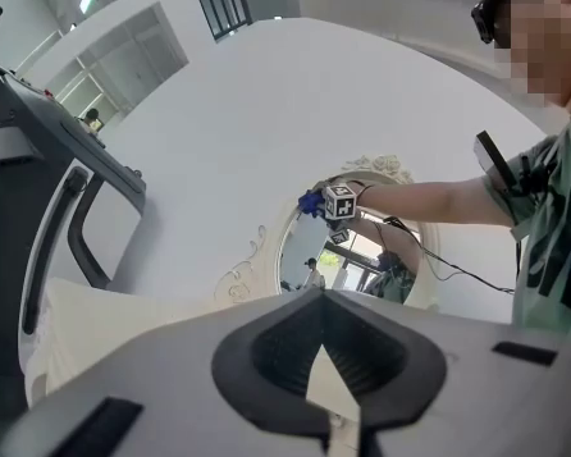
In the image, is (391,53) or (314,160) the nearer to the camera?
(314,160)

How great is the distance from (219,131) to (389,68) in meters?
1.14

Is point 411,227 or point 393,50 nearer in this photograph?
point 411,227

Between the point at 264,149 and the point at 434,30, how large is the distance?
178.46 inches

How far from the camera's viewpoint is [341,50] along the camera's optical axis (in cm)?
104.3

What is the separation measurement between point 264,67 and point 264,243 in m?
1.33

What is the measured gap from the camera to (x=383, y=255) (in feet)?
1.92

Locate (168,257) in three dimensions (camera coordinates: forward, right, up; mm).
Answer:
(764, -479, -130)

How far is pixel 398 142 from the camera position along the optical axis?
665 millimetres

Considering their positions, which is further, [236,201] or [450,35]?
[450,35]

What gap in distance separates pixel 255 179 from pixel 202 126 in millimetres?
590

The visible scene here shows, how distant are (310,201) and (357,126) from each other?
17.55 inches

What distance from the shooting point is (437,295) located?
475 mm

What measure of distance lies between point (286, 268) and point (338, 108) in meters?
0.78

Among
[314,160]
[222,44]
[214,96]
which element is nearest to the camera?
[314,160]

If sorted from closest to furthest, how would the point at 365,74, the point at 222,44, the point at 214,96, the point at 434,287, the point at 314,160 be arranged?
the point at 434,287 → the point at 314,160 → the point at 365,74 → the point at 214,96 → the point at 222,44

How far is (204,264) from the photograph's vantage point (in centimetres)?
70.5

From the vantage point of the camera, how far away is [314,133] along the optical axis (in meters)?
0.78

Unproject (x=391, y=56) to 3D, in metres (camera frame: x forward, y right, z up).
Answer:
(0.910, 0.722, 1.219)

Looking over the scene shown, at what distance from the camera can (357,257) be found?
2.010ft

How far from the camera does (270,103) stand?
3.076ft

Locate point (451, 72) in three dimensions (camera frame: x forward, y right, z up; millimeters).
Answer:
(752, 1121, 1054)

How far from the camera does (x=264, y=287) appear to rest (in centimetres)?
59.8
